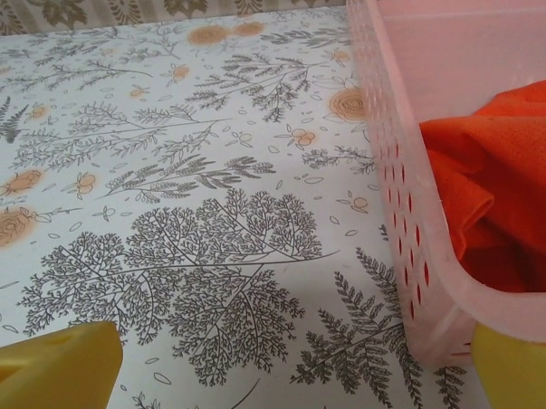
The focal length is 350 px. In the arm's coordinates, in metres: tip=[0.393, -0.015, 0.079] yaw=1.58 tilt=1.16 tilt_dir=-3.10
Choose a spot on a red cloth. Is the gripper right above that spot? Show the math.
Red cloth: at (505, 160)
Going straight down, the gripper lands at: (307, 394)
Offset right in the picture ≈ 0.067 m
Offset up in the picture ≈ 0.045 m
Picture right, in the arm's axes = (cos(yaw), sin(yaw)) = (cos(1.58), sin(1.58)) = (-0.009, 1.000)
Picture up, in the arm's axes = (-sin(yaw), cos(yaw)) = (-1.000, -0.009)
Move = offset right × picture right + offset up × picture up = 0.067 × (-0.009, 1.000) + 0.045 × (-1.000, -0.009) = (-0.046, 0.067) m
New position = tip + move = (0.393, -0.015) + (-0.046, 0.067) = (0.347, 0.052) m
Distance to move = √((-0.046)² + 0.067²) = 0.081 m
Lined up (within 0.02 m)? 0.081 ≥ 0.02, so no
